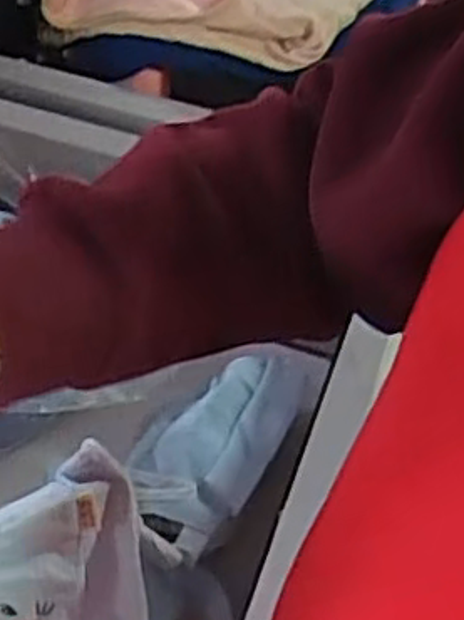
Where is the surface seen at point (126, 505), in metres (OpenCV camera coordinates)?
(-0.061, 0.114, 0.543)

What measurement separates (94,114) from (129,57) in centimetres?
7.7

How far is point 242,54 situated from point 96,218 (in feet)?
1.606

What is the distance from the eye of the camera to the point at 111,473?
1.764 feet

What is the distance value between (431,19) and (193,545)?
0.351 m

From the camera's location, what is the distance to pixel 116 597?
55.4 cm

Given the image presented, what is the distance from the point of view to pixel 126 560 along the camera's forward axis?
1.779ft

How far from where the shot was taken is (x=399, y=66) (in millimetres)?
370

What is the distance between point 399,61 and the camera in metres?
0.371

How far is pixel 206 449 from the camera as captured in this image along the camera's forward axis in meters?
0.628

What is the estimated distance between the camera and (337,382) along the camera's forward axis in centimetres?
60.2

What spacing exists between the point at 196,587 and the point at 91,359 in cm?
29.0

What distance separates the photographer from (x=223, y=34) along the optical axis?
0.790m

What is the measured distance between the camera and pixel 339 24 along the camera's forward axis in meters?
0.793

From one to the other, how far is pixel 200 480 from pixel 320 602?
33.0 cm

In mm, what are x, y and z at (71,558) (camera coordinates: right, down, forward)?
(-92, 143, 529)

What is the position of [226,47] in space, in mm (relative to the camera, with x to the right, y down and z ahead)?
(-7, -207, 799)
